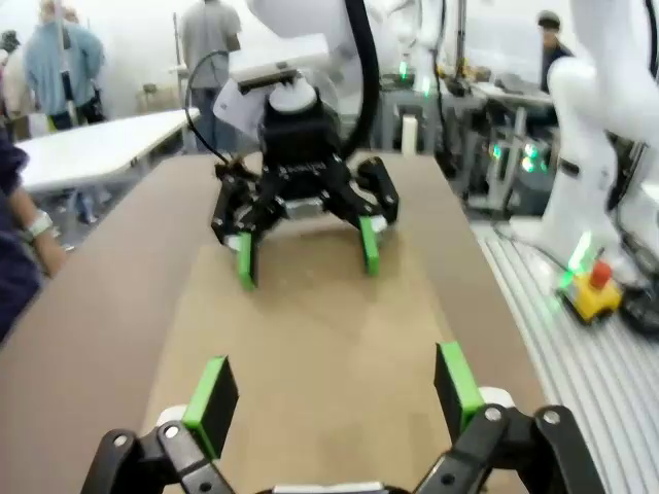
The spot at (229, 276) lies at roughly 0.31 m from the camera.
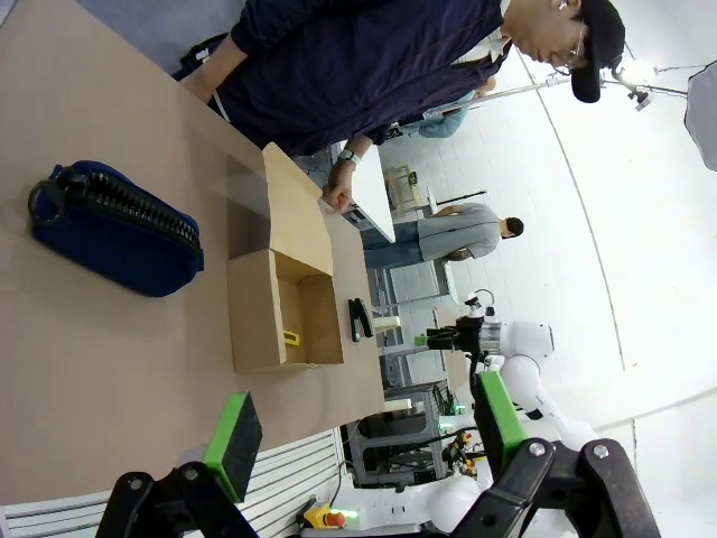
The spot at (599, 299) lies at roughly 3.70 m from the camera.
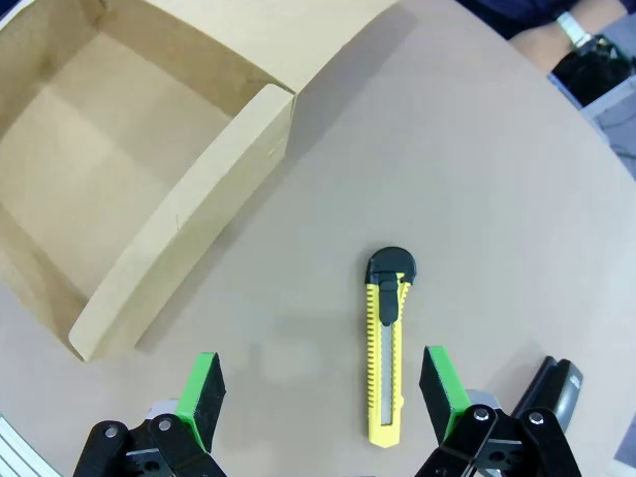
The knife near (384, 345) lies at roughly 0.26 m from the camera.
